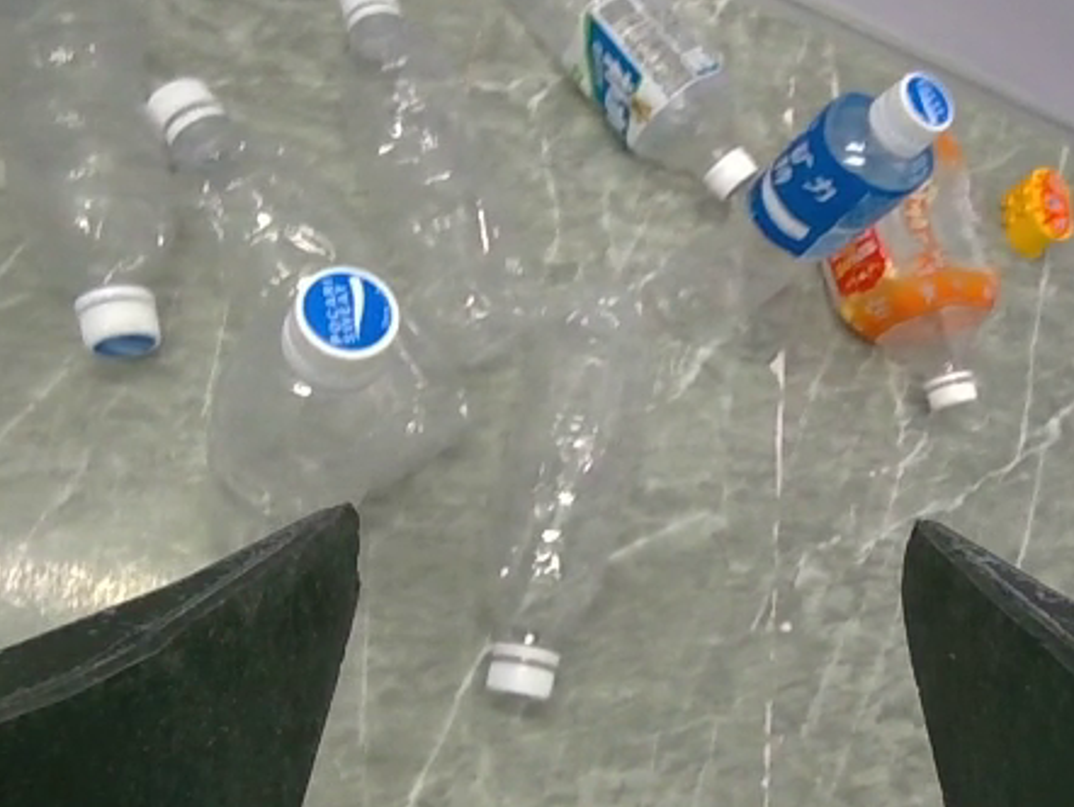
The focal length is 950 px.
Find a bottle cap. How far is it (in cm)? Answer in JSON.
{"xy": [176, 103], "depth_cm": 44.1}
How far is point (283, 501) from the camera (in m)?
0.446
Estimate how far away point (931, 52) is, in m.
0.756
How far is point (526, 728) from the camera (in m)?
0.461
